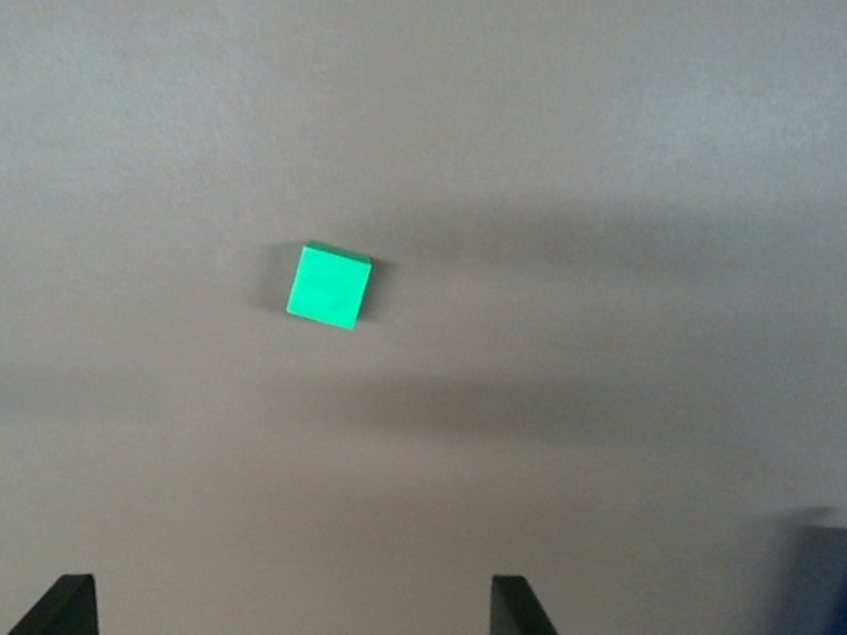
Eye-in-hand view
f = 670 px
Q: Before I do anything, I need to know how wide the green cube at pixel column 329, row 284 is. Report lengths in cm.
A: 3.6 centimeters
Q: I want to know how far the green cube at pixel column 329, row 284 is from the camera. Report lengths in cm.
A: 35.2 centimeters
